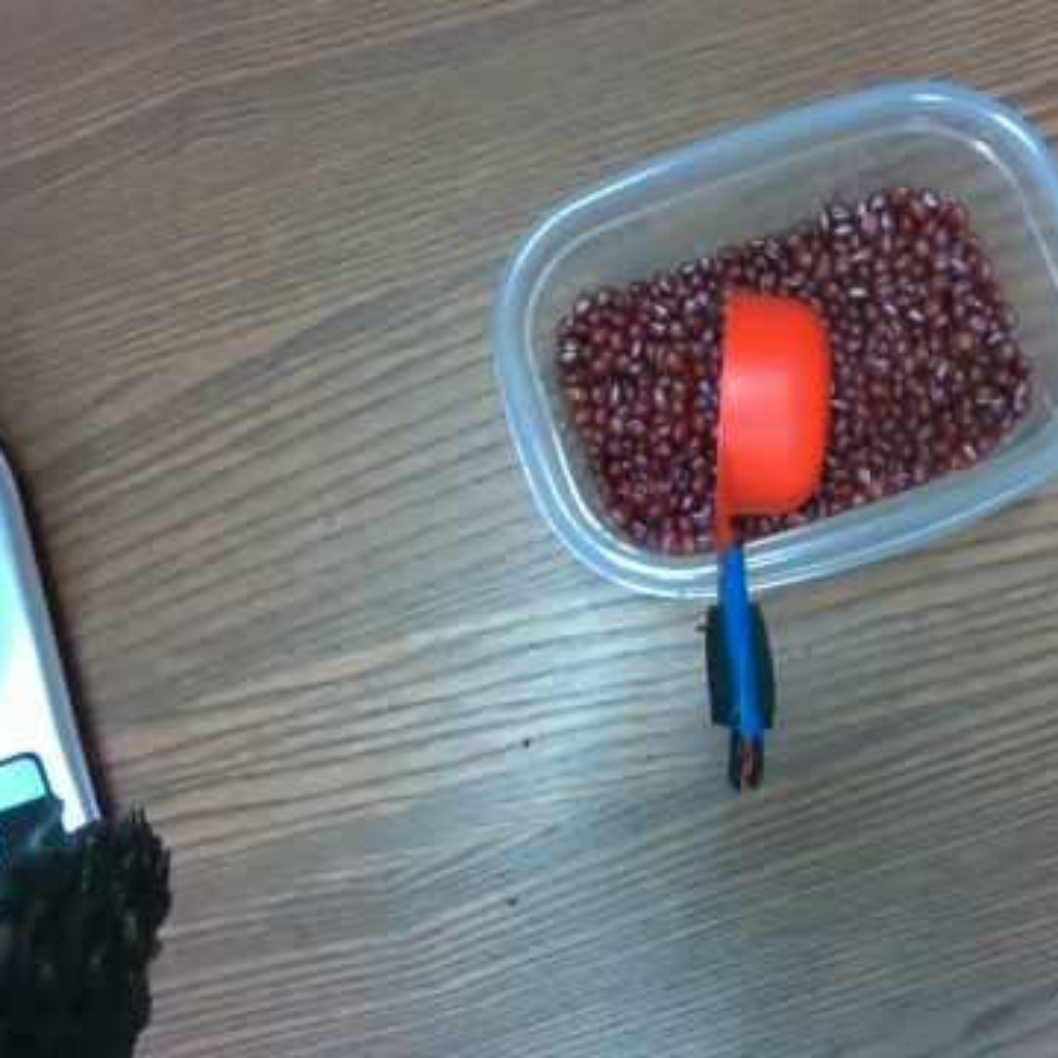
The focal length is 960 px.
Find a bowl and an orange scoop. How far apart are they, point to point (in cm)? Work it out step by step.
Bowl: pixel (936, 136), depth ≈ 26.6 cm
Orange scoop: pixel (774, 371), depth ≈ 25.0 cm
Gap across the image ≈ 8.4 cm
Depth gap = 26.6 − 25.0 = 1.6 cm
Distance = √(gap across the image² + depth gap²) = √(8.4² + 1.6²) = 8.6 cm
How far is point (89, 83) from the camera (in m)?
0.357
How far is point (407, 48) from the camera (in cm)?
35.0
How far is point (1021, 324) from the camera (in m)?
0.278
